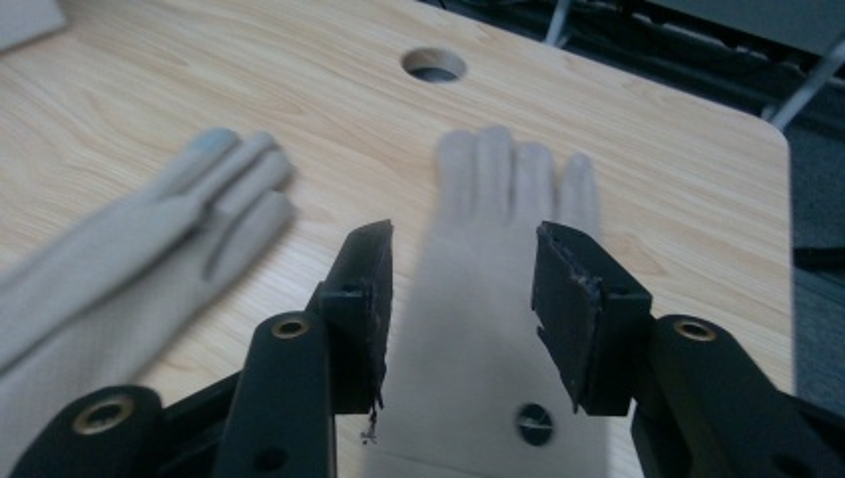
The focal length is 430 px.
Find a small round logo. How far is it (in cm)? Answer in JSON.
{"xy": [535, 427], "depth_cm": 15.6}
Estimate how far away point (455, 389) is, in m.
0.16
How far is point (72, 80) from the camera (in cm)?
27.6
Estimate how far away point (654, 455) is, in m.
0.06
